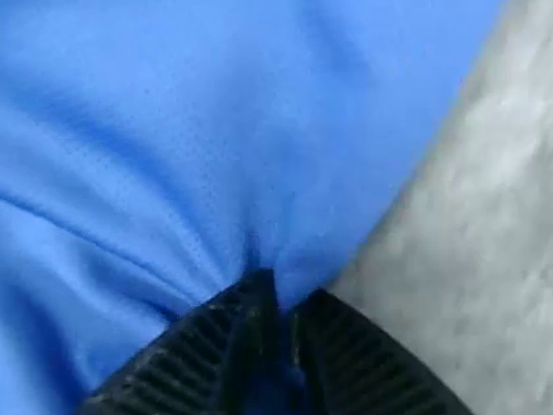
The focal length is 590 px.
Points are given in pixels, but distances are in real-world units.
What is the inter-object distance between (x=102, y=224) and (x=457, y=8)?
0.260 ft

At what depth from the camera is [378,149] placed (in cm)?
10.3

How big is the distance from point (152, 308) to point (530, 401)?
87 mm

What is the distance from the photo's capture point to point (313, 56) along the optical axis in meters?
0.098

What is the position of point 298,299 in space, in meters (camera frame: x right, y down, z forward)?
(0.004, 0.019, 0.123)

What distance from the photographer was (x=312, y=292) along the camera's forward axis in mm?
122

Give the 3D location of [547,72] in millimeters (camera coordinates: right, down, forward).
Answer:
(43, -21, 92)

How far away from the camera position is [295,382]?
129 millimetres

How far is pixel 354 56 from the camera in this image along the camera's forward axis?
96 millimetres

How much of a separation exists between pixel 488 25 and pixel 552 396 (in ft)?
0.282

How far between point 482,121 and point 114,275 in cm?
8.2

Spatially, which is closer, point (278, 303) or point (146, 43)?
point (146, 43)

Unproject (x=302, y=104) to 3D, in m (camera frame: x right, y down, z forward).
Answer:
(0.004, -0.018, 0.103)

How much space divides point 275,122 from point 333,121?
11 mm

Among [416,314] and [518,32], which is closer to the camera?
[518,32]

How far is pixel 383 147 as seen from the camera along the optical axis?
102 millimetres

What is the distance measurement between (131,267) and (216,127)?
0.040m

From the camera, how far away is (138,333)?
0.135 meters

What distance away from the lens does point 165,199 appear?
0.119 metres

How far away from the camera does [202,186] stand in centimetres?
11.6
